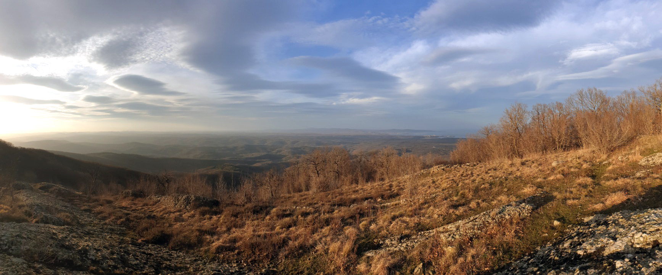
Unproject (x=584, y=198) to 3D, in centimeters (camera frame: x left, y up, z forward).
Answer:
(-853, -207, 844)

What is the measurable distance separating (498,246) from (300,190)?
44048 mm

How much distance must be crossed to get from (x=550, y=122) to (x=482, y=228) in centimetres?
3697

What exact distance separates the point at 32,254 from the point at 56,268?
0.80 metres

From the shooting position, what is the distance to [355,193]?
856 inches

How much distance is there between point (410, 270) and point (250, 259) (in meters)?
5.78

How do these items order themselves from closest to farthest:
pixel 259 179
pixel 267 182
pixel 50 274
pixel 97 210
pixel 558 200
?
1. pixel 50 274
2. pixel 558 200
3. pixel 97 210
4. pixel 267 182
5. pixel 259 179

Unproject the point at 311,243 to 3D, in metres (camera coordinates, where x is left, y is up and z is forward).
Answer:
(0.79, -4.23, 10.03)

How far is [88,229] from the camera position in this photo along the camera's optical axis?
10.9 m

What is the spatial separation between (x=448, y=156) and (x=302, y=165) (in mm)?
40473

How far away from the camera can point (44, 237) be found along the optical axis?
7395mm

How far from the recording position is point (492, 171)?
57.1ft

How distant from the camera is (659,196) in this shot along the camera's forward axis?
281 inches

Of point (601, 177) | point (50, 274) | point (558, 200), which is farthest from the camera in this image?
point (601, 177)

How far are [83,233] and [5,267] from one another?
533 cm

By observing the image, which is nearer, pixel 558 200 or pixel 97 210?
pixel 558 200

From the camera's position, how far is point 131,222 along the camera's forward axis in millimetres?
14375

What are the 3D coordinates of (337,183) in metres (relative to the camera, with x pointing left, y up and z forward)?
(-1.05, -7.45, 40.47)

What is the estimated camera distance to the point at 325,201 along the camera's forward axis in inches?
770

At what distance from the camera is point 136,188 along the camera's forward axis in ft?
152

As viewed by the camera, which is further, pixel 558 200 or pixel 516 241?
pixel 558 200

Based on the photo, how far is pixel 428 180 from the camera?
1988 centimetres

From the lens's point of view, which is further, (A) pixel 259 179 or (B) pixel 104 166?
(B) pixel 104 166
